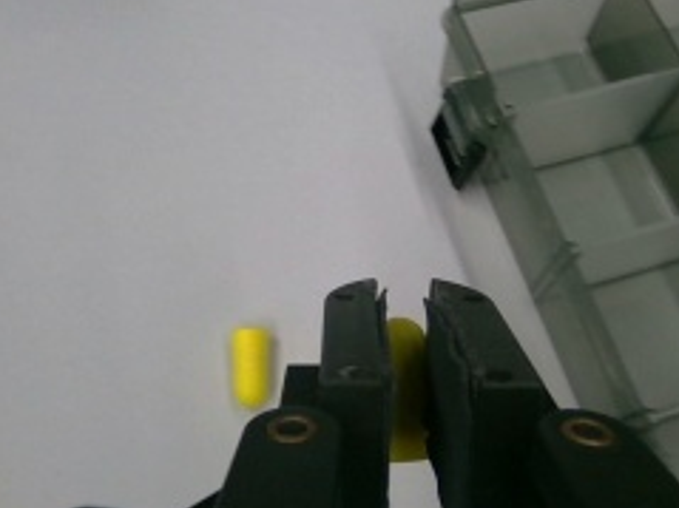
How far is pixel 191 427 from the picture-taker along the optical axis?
0.196 metres

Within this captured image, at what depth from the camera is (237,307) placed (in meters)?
0.212

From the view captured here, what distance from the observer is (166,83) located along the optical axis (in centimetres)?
25.1

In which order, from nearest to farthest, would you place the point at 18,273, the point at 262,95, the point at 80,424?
1. the point at 80,424
2. the point at 18,273
3. the point at 262,95

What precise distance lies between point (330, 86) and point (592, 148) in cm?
10.2

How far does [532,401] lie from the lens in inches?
2.70

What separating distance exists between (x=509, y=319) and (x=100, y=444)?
140 millimetres

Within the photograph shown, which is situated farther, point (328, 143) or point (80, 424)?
point (328, 143)

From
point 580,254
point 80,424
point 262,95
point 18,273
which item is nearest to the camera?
point 580,254

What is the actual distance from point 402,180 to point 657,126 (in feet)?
0.303

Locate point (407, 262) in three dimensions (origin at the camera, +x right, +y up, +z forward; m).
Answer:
(0.024, -0.003, 0.218)

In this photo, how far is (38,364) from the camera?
206 millimetres

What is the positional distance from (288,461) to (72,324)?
0.173 metres

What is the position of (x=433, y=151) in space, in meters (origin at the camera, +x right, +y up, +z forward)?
(0.035, 0.038, 0.236)

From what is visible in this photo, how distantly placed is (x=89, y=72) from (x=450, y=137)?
0.149m

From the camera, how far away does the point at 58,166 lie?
0.778 ft

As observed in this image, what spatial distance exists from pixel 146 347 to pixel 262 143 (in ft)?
0.289

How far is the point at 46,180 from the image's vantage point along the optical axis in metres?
0.234

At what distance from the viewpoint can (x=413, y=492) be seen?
18.7 cm

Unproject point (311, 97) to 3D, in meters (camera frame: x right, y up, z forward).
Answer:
(-0.011, 0.061, 0.247)

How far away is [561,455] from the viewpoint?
0.200ft

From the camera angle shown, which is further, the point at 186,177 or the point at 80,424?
the point at 186,177
